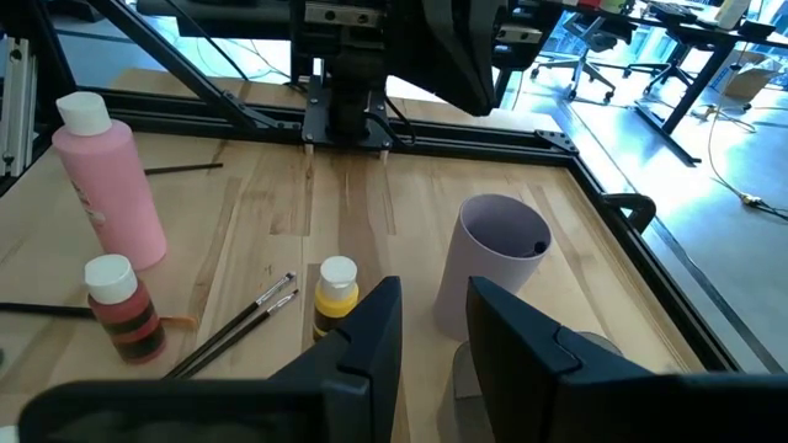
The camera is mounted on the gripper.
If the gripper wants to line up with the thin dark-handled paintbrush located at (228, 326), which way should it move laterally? left
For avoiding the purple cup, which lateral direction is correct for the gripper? left
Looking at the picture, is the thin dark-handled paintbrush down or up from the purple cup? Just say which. down
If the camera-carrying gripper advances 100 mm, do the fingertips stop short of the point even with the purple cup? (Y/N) Y
